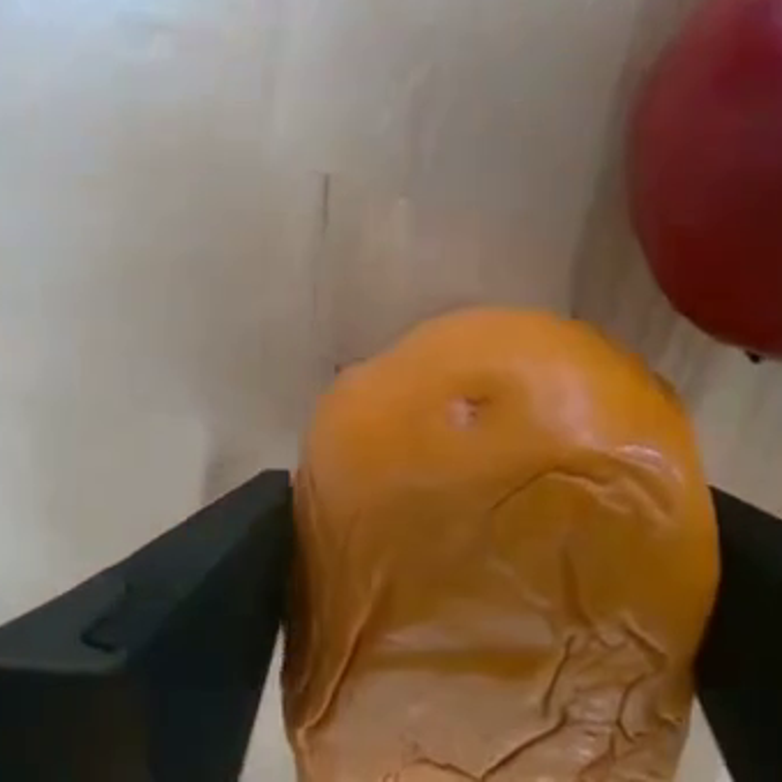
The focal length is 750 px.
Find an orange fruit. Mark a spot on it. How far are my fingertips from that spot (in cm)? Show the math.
Where the fingertips would meet: pixel (482, 505), depth ~ 11.0 cm
Orange fruit: pixel (504, 589), depth ~ 7.8 cm
Forward = object depth - fingertip depth = 7.8 - 11.0 = -3.2 cm
Right of the fingertips ~ -0.1 cm
Down from the fingertips ~ 0.3 cm
Straight-line distance = sqrt(forward**2 + right**2 + down**2) = sqrt((-3.2)**2 + (-0.1)**2 + 0.3**2) = 3.2 cm
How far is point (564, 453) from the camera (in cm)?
7.5
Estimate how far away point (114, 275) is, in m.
0.111
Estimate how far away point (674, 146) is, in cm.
7.3
